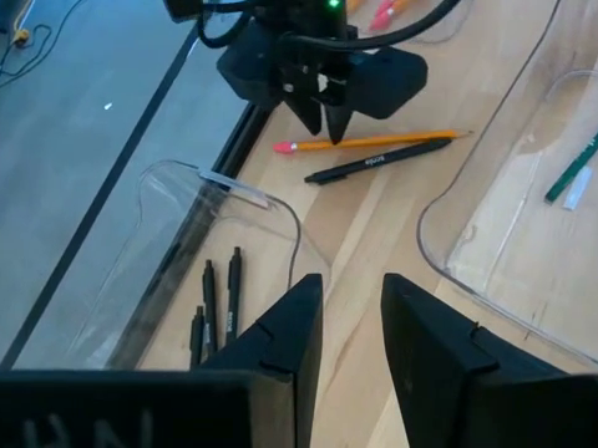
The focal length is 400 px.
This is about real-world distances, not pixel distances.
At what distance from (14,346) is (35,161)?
893mm

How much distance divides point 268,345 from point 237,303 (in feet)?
1.11

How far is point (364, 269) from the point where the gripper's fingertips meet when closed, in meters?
0.26

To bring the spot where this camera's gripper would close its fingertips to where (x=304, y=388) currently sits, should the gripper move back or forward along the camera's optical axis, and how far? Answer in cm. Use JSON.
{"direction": "back", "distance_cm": 3.6}

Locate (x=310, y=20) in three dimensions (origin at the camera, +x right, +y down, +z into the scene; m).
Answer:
(0.009, -0.150, 0.297)

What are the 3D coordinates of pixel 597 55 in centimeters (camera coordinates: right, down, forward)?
(26.8, -15.2, 34.9)

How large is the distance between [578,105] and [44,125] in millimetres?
2363

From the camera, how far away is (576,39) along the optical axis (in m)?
0.36

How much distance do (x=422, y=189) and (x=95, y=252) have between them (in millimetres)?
1597

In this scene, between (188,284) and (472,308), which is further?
(188,284)

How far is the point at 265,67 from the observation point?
292 mm

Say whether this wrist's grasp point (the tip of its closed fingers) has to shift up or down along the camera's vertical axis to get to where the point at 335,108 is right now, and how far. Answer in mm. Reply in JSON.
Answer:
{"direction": "up", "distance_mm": 122}

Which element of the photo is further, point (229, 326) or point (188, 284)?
point (188, 284)

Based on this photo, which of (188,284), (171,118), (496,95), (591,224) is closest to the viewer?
(591,224)

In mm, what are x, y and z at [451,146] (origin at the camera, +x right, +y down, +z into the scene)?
(143, -73, 373)

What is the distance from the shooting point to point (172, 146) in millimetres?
1693

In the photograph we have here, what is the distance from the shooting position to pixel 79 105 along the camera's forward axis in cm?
204.6

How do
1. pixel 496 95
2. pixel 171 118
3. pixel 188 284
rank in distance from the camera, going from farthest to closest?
pixel 171 118 > pixel 188 284 > pixel 496 95

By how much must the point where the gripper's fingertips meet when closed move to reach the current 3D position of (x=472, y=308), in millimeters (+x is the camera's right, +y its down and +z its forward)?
(126, 48, 211)

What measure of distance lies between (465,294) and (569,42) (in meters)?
0.26

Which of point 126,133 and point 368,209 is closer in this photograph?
point 368,209

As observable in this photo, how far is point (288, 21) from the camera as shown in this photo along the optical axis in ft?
0.99

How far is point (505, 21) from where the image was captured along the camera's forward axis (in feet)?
1.29

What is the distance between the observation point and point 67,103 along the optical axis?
2085mm

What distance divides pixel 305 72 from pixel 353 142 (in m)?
0.12

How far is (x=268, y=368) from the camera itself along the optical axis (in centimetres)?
6.1

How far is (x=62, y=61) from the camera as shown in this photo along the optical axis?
223.1 cm
